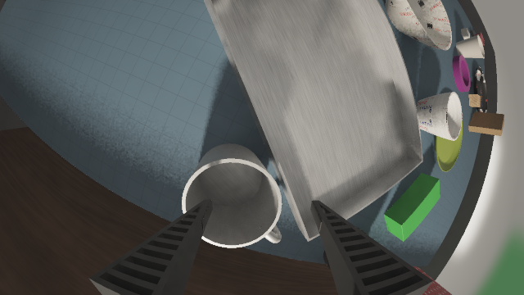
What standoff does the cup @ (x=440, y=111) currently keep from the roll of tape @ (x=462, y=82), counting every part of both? approximately 0.199 meters
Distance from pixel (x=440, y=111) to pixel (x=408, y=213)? approximately 0.184 meters
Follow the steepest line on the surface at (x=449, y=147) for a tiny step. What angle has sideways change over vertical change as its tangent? approximately 89 deg
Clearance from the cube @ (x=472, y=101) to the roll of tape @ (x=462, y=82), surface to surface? approximately 0.052 meters
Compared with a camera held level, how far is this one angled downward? approximately 76 deg
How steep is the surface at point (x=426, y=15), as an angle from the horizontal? approximately 55 deg
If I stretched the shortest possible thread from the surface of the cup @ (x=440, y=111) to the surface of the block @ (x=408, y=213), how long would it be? approximately 0.084 meters
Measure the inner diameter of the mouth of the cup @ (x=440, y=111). approximately 0.079 meters
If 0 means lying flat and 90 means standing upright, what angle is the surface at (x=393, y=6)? approximately 56 deg
